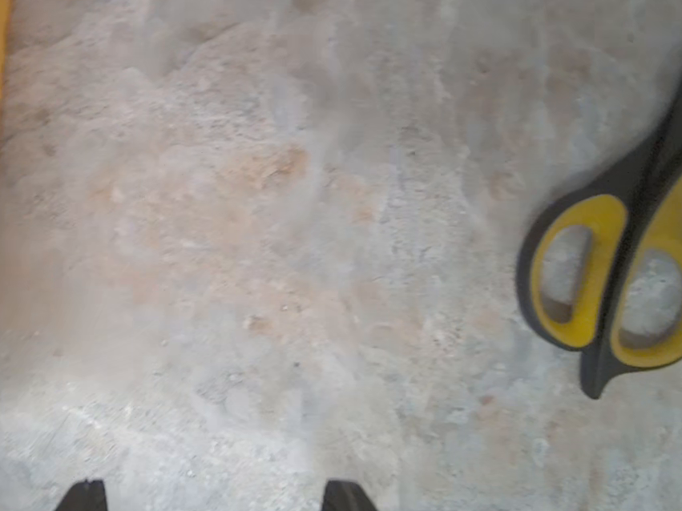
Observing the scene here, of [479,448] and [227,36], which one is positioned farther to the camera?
[479,448]

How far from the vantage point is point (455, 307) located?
0.760 ft

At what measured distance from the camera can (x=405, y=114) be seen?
21.6 centimetres

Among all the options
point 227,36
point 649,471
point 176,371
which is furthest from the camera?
point 649,471

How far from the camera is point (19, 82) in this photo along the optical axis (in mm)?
195

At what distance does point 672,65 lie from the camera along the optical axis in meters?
0.224

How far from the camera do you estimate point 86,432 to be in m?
0.225

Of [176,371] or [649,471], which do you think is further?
[649,471]

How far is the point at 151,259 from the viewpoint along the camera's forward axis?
215mm

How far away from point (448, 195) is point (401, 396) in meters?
0.077

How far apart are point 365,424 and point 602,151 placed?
134 mm

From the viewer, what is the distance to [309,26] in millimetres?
206

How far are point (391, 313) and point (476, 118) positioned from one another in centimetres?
7.8

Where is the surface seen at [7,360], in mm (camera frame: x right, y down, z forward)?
(-145, 44, 216)

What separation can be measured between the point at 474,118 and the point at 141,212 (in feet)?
0.445

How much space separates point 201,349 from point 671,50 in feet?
0.678

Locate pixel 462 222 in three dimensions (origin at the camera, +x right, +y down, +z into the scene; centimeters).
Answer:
(4.5, -1.3, 22.6)

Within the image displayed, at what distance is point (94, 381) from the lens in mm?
221

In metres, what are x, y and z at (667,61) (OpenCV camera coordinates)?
(0.116, -0.068, 0.224)

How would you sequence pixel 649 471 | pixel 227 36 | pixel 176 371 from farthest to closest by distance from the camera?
1. pixel 649 471
2. pixel 176 371
3. pixel 227 36

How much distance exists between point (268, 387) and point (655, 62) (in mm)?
186

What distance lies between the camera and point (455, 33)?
0.213 meters
